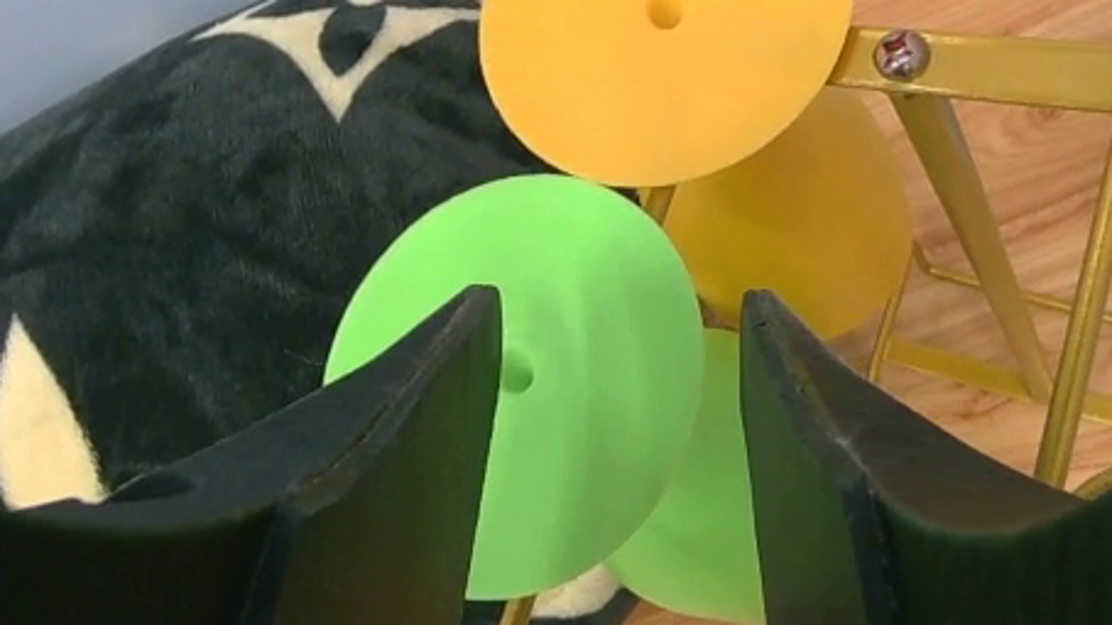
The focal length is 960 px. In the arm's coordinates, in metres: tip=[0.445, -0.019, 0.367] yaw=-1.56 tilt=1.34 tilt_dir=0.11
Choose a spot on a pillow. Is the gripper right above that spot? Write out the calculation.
Pillow: at (123, 280)
Where the gripper would land: (648, 337)
Error right in the picture ≈ -0.254 m
Error up in the picture ≈ 0.078 m
Picture right, in the arm's axes = (cos(yaw), sin(yaw)) = (cos(-1.56), sin(-1.56)) = (0.011, -1.000)
Picture up, in the arm's axes = (-sin(yaw), cos(yaw)) = (1.000, 0.011)
Move = error right * picture right + error up * picture up = -0.254 * (0.011, -1.000) + 0.078 * (1.000, 0.011) = (0.075, 0.255) m
Goal = tip + move = (0.445, -0.019) + (0.075, 0.255) = (0.520, 0.236) m
Length of the move = sqrt(0.075^2 + 0.255^2) = 0.266 m
Lined up (within 0.02 m)? 0.266 >= 0.02, so no
